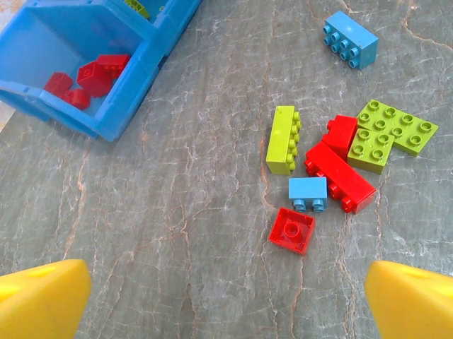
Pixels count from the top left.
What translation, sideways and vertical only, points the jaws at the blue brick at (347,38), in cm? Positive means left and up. -13, 7
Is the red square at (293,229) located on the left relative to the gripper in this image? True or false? False
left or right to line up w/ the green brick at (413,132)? right
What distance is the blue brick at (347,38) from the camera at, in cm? 29
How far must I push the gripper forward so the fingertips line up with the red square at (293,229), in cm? 13
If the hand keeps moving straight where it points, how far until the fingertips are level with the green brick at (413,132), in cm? 17
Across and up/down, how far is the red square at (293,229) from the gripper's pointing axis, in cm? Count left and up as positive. -6, -8
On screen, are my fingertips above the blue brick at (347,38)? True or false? False
